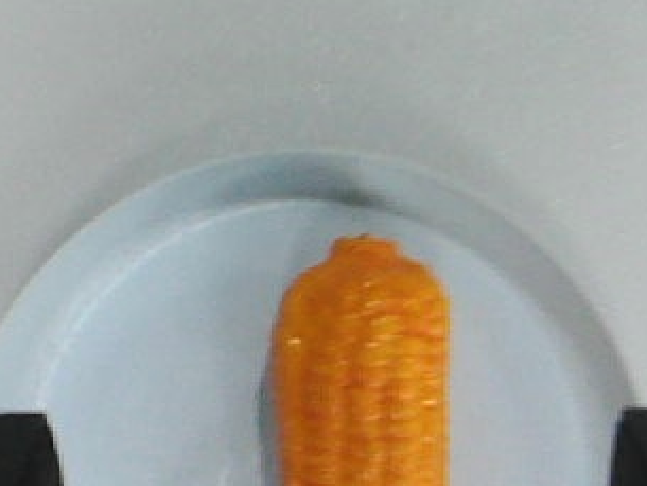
The camera sees pixel [533, 90] at a depth of 29 centimeters.
Seen from the camera, pixel [427, 380] lies at a depth of 25 centimeters.
The real-world distance between pixel [427, 380] and pixel [474, 192] is approximately 7 centimeters.
As the crow flies, pixel [32, 181] to pixel [533, 90] is 14 centimeters.
Pixel [126, 308] sits 30 centimeters from the camera.
The distance from the camera to pixel [474, 192] comes out to 29 centimeters.
Pixel [580, 457] sits 29 centimeters from the camera.
distance from pixel [580, 457] to pixel [595, 387] is roughly 2 centimeters
